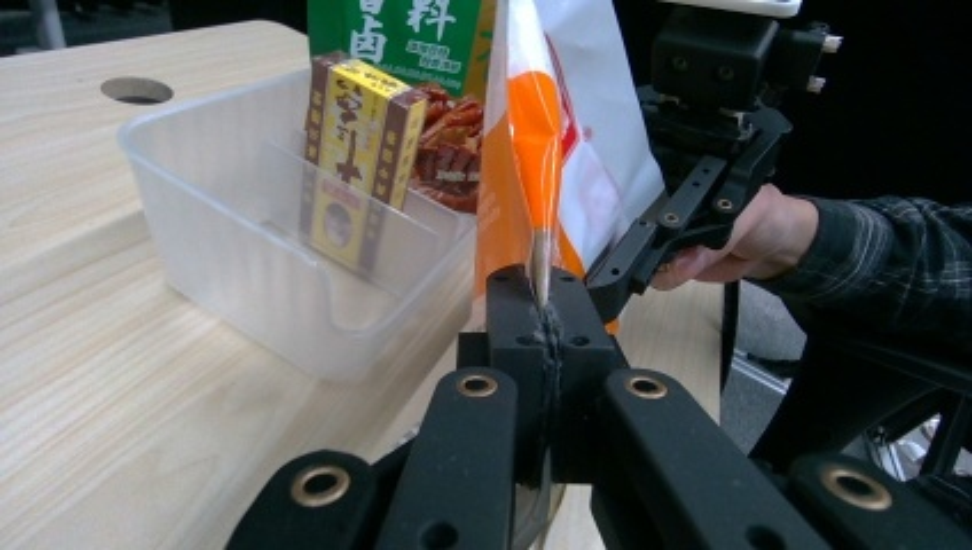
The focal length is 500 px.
Question: Please estimate the real-world length of the seasoning box at (365, 108), taking its longest visible dimension. Give it in centimeters.
Answer: 12

